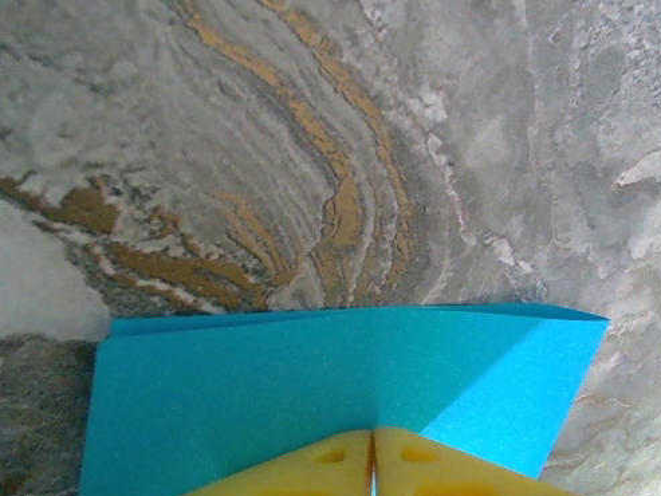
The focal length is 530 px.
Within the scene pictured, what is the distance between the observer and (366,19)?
6.4 centimetres

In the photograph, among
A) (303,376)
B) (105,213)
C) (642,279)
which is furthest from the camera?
(642,279)

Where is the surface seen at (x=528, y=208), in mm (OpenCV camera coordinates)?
(36, -7, 93)

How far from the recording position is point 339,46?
63 mm

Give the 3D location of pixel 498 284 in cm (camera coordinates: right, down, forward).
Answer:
(3.1, 0.7, 9.6)

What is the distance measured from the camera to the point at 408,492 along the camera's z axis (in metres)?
0.07

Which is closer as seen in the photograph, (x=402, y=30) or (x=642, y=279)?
(x=402, y=30)

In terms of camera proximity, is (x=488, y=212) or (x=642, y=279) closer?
(x=488, y=212)

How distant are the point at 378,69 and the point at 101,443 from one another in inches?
2.25

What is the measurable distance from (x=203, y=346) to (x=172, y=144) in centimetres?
2.5

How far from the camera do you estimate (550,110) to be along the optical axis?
3.43 inches

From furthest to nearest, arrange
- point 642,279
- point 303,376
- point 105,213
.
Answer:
point 642,279 → point 303,376 → point 105,213

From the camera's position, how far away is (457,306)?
92 millimetres

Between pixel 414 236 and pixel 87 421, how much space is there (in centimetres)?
5.0

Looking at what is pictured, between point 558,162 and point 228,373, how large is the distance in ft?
0.22

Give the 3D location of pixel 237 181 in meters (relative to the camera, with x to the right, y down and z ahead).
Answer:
(-0.011, -0.008, 0.062)

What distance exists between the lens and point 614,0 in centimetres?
8.6

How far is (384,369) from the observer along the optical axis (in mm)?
85

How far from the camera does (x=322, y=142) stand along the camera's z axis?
66mm

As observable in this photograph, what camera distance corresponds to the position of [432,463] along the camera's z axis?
0.244 feet

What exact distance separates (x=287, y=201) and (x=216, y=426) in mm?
32

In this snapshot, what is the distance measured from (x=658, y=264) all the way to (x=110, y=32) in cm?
13.5
